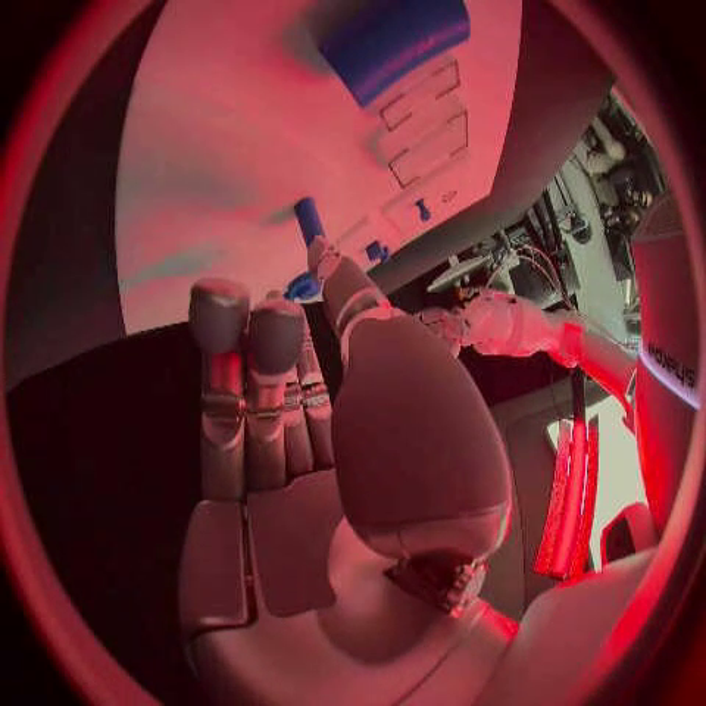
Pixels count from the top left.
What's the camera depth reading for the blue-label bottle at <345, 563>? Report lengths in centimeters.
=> I can't see the blue-label bottle here.
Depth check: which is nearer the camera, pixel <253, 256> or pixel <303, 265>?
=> Checking pixel <253, 256> against pixel <303, 265>, the one with less depth is pixel <253, 256>.
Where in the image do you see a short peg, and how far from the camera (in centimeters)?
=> <309, 221>, 13 cm
